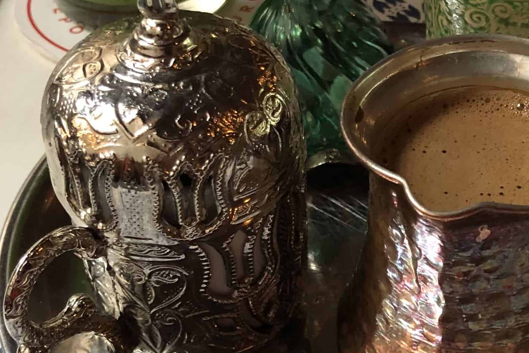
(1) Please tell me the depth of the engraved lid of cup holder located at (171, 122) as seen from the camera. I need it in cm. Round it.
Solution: approximately 31 centimetres
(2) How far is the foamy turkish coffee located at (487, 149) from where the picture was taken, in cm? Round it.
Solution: approximately 34 centimetres
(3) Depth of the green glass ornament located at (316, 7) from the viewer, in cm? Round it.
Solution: approximately 41 centimetres
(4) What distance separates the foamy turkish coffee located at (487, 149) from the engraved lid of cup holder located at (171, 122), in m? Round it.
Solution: approximately 0.08 metres
